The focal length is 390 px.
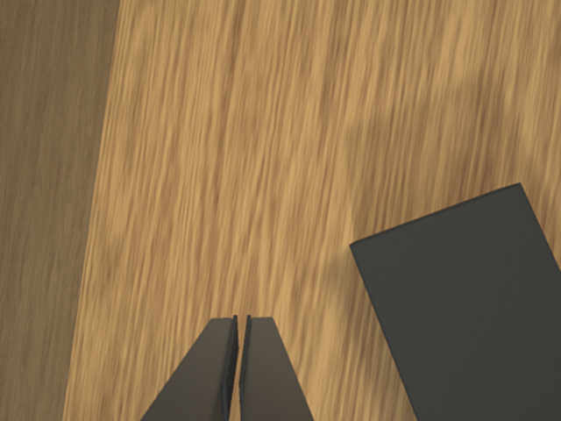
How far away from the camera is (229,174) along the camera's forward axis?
218 mm

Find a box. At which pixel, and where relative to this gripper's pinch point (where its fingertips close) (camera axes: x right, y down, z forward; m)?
[470,310], offset (0.086, 0.006, 0.047)

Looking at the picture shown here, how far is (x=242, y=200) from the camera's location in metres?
0.22

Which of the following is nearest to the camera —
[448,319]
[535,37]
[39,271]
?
[448,319]

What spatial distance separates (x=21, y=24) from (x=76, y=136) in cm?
40.1

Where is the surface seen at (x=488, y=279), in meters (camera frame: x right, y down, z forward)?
(0.082, 0.027, 0.154)

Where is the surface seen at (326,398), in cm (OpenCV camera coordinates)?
(2.4, 9.6, 20.1)

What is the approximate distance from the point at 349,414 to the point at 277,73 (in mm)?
181

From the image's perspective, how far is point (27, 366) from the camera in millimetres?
1133

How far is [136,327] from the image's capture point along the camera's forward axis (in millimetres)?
231

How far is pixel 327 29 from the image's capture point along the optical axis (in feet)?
0.68

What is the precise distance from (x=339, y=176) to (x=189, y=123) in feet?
0.30

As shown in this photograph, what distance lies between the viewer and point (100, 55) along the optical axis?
1.10 metres

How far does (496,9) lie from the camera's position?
0.609ft

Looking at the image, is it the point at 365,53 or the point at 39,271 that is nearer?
the point at 365,53

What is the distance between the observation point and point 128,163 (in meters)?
0.23

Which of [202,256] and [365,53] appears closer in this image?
[365,53]

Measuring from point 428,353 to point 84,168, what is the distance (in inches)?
44.68
